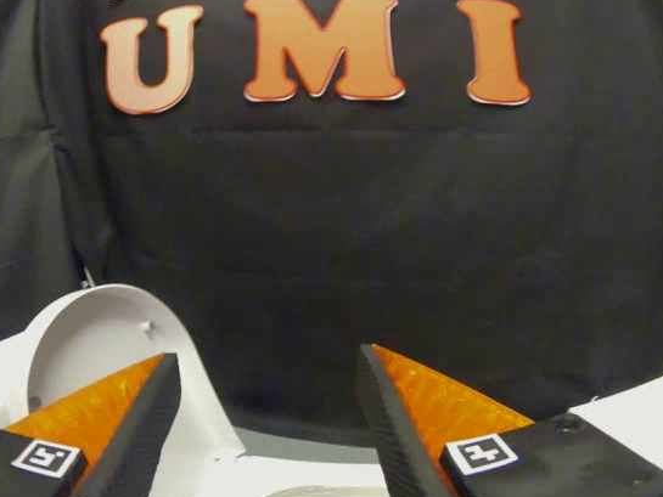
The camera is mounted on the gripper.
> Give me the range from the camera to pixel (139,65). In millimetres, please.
986 millimetres
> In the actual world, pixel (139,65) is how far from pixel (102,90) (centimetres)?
17.4 centimetres
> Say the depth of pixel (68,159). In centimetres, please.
110.4 centimetres
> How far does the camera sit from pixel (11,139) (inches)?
34.9 inches
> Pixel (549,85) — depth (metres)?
0.862 metres
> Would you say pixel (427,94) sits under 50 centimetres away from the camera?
no
